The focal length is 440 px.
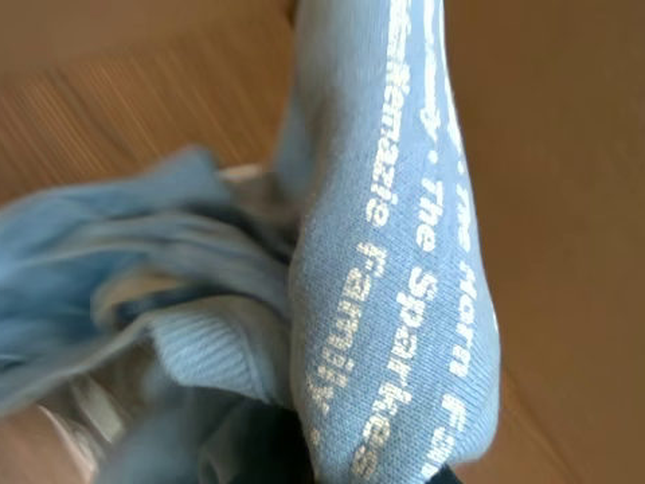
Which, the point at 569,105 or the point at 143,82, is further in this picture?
the point at 143,82

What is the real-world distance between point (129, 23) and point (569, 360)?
0.596m

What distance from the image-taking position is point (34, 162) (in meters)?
0.413

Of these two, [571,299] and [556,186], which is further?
[571,299]

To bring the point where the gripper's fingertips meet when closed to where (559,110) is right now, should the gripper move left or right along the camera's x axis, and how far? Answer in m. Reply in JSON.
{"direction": "right", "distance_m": 0.178}

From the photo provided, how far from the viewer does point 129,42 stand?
475mm

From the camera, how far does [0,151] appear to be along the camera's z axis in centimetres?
40.5

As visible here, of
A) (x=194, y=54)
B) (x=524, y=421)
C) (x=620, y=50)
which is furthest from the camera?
(x=524, y=421)

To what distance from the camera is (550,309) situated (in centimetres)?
43.7

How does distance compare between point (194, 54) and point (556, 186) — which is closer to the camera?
point (556, 186)

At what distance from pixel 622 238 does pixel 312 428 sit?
1.189 feet

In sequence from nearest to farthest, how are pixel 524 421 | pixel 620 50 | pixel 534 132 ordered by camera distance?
pixel 620 50 < pixel 534 132 < pixel 524 421

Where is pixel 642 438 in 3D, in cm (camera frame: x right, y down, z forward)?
(33.2, 20.4, 42.6)

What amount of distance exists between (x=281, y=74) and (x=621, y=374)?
49.9 cm

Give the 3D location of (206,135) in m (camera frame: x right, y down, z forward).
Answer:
(-0.125, -0.116, 0.482)

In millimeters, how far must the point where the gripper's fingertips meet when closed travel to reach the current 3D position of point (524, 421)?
558

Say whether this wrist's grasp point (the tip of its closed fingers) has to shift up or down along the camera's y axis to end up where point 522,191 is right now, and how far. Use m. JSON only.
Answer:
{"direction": "up", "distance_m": 0.080}

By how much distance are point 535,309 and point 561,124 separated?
0.212 m

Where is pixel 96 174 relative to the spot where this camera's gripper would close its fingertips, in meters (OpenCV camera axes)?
(-0.221, -0.099, 0.335)

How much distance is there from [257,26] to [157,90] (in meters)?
0.158

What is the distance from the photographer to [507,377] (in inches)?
21.73

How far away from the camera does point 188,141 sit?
1.552ft

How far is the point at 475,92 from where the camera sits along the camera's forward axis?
1.234ft

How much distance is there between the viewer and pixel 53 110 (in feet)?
1.409

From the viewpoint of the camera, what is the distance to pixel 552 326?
446 millimetres

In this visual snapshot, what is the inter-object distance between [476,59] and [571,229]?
0.552 ft

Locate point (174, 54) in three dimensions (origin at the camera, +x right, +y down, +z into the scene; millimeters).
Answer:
(-163, -208, 492)
